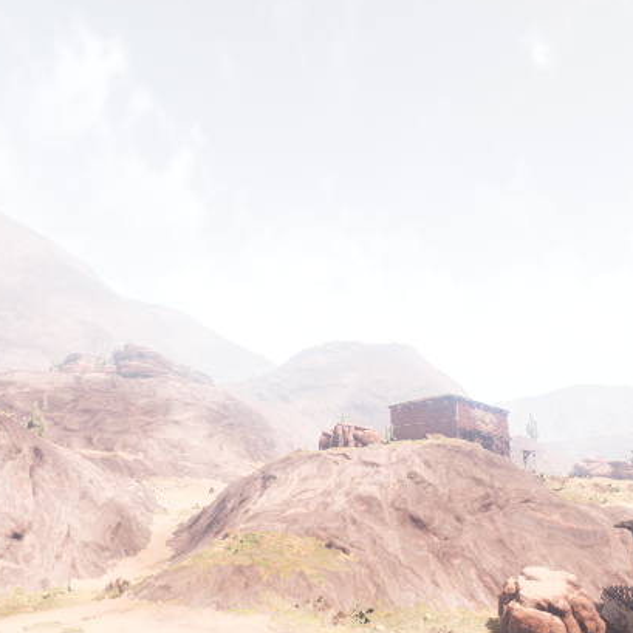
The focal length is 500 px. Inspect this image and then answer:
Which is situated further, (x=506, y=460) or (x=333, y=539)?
(x=506, y=460)

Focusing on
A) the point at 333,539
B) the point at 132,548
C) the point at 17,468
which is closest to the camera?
the point at 333,539

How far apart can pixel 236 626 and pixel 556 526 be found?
17.5 metres

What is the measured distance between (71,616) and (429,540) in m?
15.4

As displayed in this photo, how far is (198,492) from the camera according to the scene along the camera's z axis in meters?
46.8

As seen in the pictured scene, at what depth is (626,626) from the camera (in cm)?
1565

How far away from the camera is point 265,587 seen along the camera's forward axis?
757 inches

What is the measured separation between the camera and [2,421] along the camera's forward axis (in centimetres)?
3095

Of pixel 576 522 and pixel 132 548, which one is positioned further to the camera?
pixel 132 548

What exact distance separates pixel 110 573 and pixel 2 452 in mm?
9083

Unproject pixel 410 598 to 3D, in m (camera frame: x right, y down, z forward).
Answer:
(4.04, 12.00, 20.15)

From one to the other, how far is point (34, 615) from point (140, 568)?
341 inches

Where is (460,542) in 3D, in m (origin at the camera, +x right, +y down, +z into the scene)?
(7.11, 11.16, 23.29)

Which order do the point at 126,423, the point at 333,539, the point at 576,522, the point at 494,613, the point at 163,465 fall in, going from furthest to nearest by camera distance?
the point at 126,423
the point at 163,465
the point at 576,522
the point at 333,539
the point at 494,613

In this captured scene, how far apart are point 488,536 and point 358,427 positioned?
1371 cm

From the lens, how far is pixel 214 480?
176 ft

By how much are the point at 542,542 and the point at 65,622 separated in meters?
21.2

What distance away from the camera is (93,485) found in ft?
113

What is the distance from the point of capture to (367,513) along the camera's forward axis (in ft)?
82.4

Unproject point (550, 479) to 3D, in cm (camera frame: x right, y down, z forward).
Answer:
(1846, 1291, 3711)

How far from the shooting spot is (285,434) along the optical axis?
69.6 m

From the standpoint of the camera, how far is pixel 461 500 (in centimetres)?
2572
